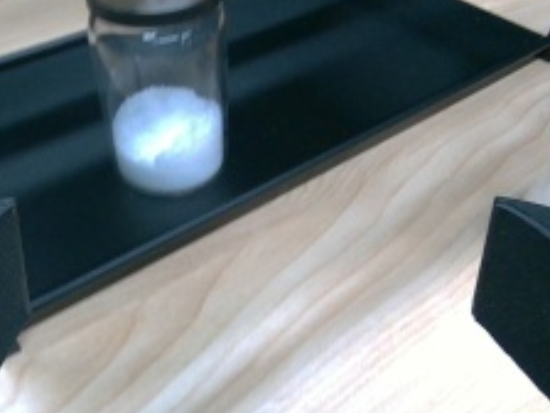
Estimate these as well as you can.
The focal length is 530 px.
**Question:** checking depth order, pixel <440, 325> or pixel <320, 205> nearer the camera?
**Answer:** pixel <440, 325>

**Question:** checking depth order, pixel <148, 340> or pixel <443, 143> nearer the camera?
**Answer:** pixel <148, 340>

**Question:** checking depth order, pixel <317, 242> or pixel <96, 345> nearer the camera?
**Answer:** pixel <96, 345>

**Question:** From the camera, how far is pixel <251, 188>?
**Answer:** 10.4 inches

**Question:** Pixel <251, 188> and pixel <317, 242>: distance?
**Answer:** 1.6 inches

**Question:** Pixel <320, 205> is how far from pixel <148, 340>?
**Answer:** 4.6 inches

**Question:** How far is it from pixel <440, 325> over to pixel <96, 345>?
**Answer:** 5.7 inches

